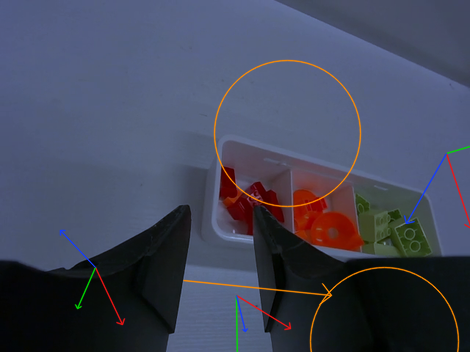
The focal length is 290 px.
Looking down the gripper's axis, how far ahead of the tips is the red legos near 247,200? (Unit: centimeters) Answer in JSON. {"result_cm": 8.5}
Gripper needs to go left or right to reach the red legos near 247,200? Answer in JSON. {"result": "right"}
